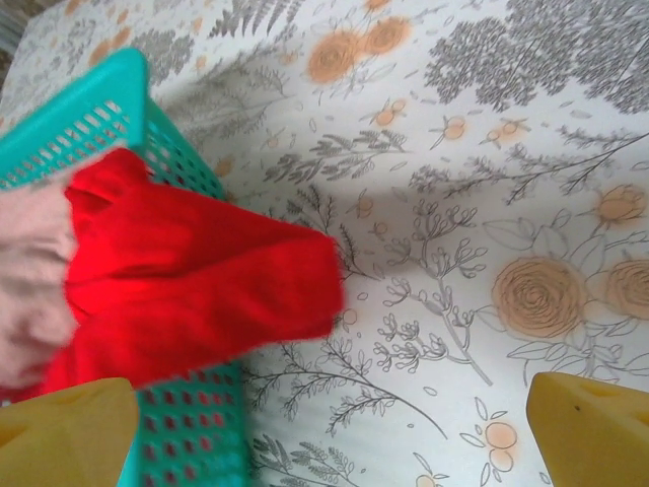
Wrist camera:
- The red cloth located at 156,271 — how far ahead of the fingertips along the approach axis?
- approximately 5.9 centimeters
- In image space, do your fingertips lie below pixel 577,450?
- no
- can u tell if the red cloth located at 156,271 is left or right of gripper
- left
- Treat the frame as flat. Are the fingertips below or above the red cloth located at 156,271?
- below
